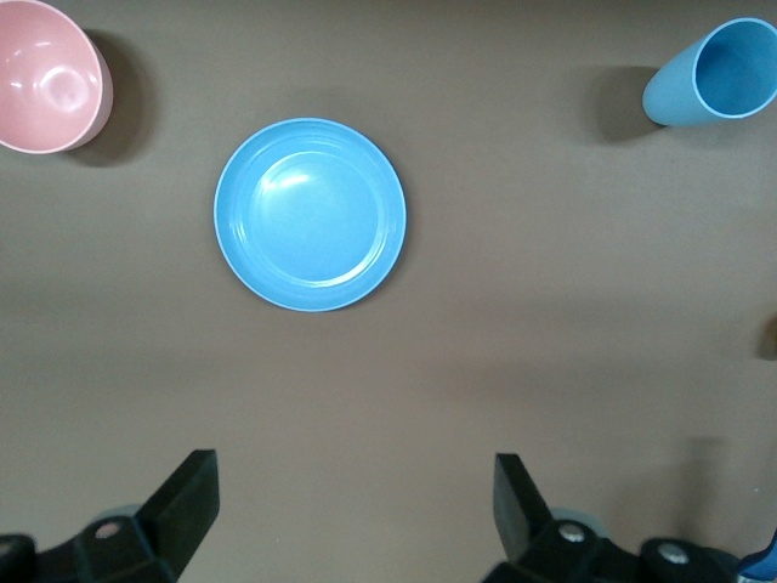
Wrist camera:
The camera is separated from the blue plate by 19.7 inches.
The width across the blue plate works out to 7.8 inches.
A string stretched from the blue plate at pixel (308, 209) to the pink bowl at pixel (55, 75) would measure 11.4 inches.
